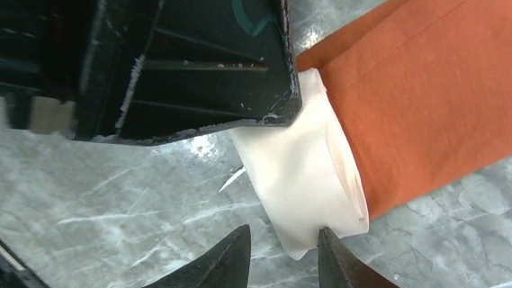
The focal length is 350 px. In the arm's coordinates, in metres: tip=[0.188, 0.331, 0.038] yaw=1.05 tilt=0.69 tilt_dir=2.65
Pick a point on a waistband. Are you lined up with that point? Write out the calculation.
Waistband: at (297, 175)
Spot straight below the gripper: (283, 229)
Gap right in the image ≈ 0.006 m
Gap up in the image ≈ 0.024 m
Image right, in the arm's axes = (cos(yaw), sin(yaw)) = (cos(1.05), sin(1.05)) = (0.498, 0.867)
Image up, in the arm's axes = (-sin(yaw), cos(yaw)) = (-0.867, 0.498)
Move = gap right · image right + gap up · image up = 0.006 · (0.498, 0.867) + 0.024 · (-0.867, 0.498) = (-0.018, 0.017) m
Goal = tip + move = (0.188, 0.331) + (-0.018, 0.017) = (0.170, 0.348) m
Distance to move = √((-0.018)² + 0.017²) = 0.025 m
Lined up (within 0.02 m)? 0.025 ≥ 0.02, so no
